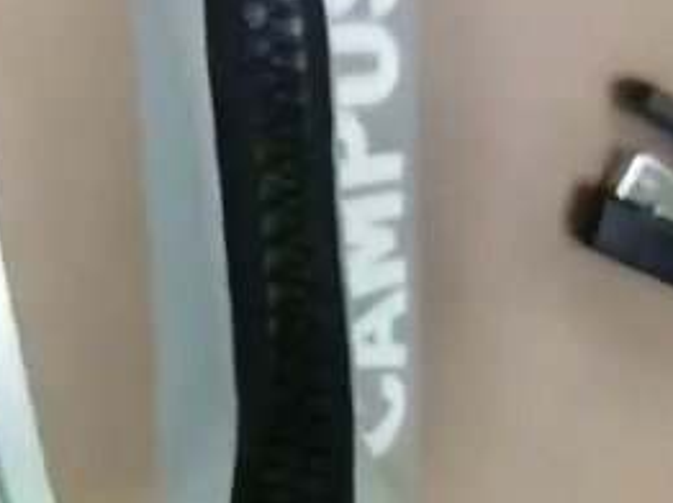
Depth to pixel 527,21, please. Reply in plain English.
Pixel 527,21 is at a depth of 28.8 centimeters.
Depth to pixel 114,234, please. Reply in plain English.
Pixel 114,234 is at a depth of 29.4 centimeters.
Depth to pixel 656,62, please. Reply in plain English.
Pixel 656,62 is at a depth of 29.2 centimeters.
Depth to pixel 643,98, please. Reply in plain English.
Pixel 643,98 is at a depth of 26.8 centimeters.
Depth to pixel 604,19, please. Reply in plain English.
Pixel 604,19 is at a depth of 28.9 centimeters.
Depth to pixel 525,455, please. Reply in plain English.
Pixel 525,455 is at a depth of 31.6 centimeters.
